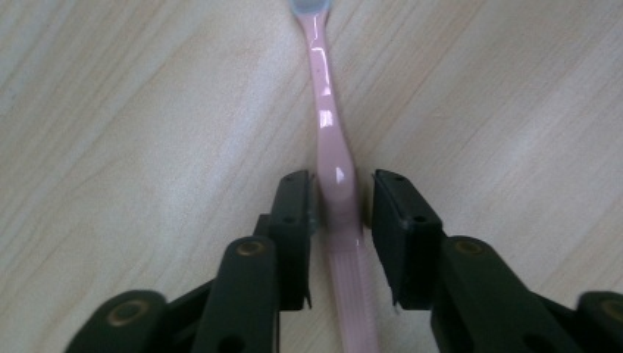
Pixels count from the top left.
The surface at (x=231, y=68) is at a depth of 4.1 in.
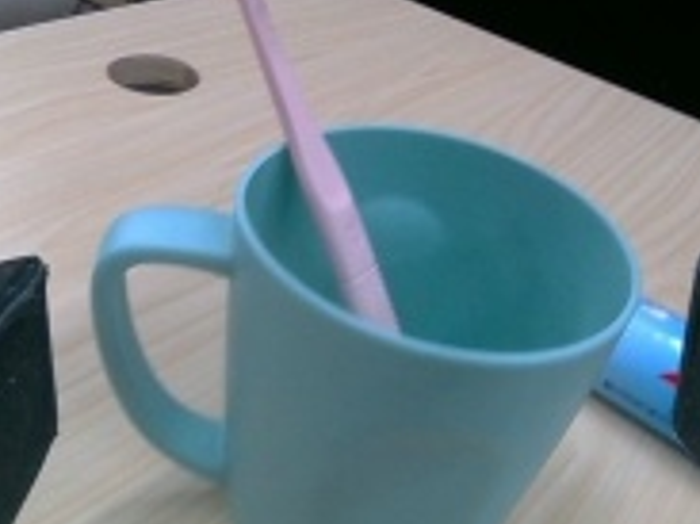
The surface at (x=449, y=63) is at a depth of 20.9 in.
